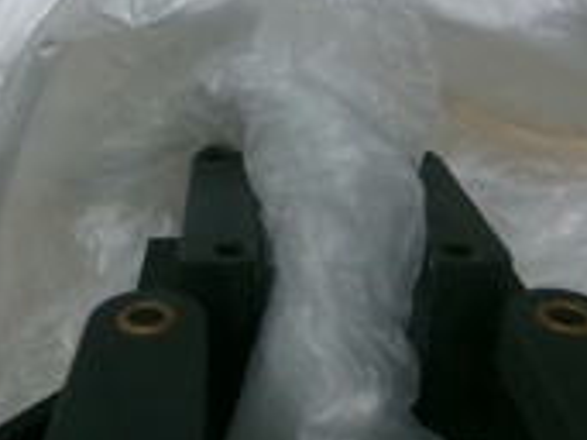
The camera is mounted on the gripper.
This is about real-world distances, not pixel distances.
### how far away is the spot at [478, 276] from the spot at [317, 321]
1.7 cm

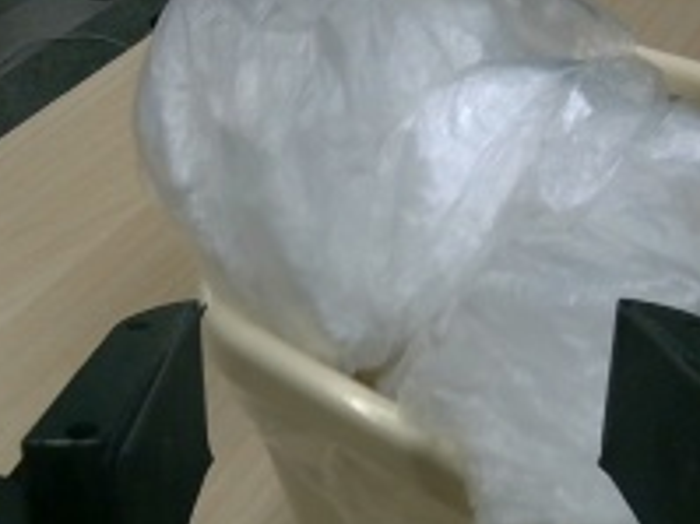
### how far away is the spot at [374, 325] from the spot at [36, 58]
169.5 cm

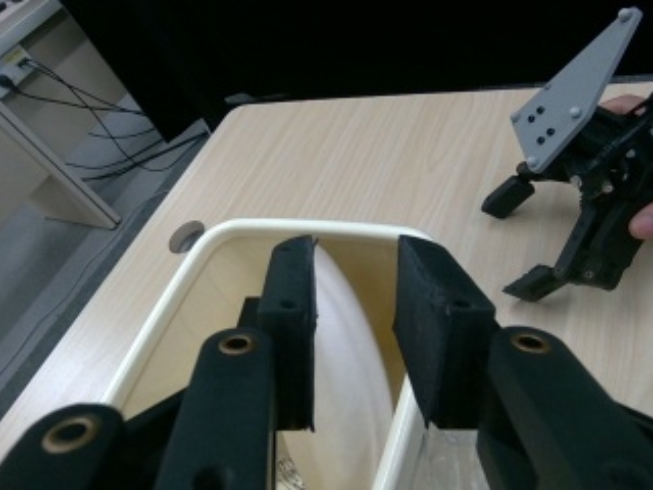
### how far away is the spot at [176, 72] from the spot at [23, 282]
104.9 cm

